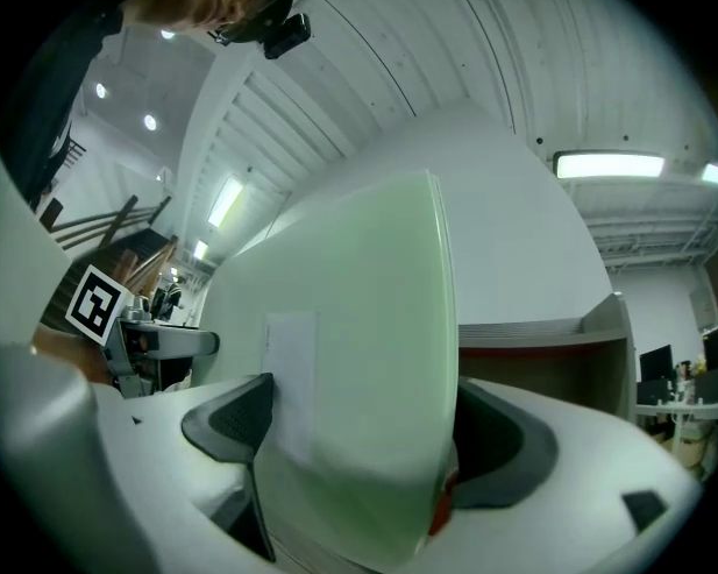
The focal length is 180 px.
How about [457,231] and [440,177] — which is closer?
[457,231]

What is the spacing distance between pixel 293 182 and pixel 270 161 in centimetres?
36.5

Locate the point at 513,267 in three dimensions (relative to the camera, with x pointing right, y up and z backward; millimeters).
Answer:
(356, 45, -326)

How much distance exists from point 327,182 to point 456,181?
43.95 inches

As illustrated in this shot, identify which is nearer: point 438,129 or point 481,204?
point 481,204

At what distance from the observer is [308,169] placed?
5.558ft

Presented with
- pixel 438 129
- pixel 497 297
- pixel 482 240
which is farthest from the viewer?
pixel 438 129

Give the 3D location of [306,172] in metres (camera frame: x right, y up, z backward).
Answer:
(-0.592, 1.287, -1.734)

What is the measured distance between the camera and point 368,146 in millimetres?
1240

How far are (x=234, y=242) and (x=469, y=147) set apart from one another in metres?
4.01

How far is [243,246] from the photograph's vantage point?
95.03 inches

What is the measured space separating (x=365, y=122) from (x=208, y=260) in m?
5.08

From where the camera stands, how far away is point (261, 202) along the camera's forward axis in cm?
216.1

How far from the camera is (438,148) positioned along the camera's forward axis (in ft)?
2.29

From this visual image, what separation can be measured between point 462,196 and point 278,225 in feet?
5.25

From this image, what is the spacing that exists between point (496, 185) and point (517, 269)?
0.32m

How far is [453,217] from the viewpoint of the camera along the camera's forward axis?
48.8cm

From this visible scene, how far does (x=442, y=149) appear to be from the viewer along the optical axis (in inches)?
26.50

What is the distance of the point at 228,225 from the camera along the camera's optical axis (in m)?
2.63

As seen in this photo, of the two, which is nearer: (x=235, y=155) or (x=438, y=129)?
(x=438, y=129)

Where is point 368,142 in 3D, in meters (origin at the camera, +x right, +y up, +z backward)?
(0.082, 1.278, -1.295)

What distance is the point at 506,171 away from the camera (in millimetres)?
424

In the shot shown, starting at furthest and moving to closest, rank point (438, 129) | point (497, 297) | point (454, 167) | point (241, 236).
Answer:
point (241, 236) > point (438, 129) > point (454, 167) > point (497, 297)
